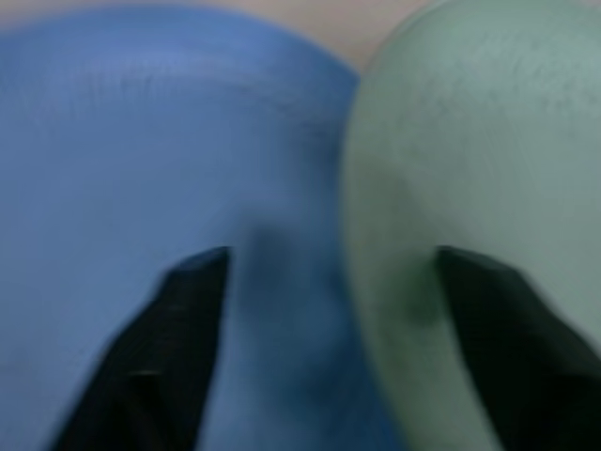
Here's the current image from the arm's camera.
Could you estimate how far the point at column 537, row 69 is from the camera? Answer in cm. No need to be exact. 15 cm.
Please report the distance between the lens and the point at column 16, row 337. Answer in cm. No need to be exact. The point at column 16, row 337 sits about 11 cm away.
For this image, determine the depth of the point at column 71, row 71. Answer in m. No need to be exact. Its depth is about 0.14 m.
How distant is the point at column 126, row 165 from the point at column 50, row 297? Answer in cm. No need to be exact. Approximately 5 cm.
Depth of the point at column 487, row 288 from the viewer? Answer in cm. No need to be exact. I'd estimate 8 cm.
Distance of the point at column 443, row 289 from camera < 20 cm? yes
